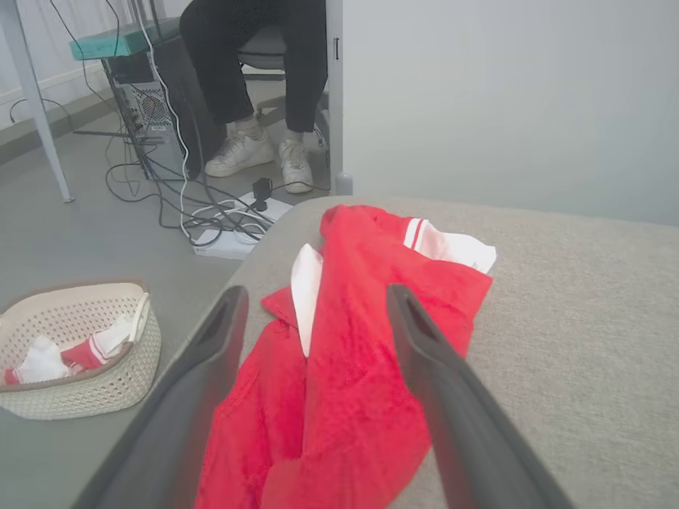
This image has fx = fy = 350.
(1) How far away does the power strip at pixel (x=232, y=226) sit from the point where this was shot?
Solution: 108.3 centimeters
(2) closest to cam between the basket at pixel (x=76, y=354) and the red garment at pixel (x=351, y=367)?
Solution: the red garment
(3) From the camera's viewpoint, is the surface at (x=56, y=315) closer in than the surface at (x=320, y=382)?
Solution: no
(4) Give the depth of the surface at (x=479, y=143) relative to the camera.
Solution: 64.9 centimeters
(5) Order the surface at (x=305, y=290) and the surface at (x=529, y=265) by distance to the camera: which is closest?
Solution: the surface at (x=305, y=290)
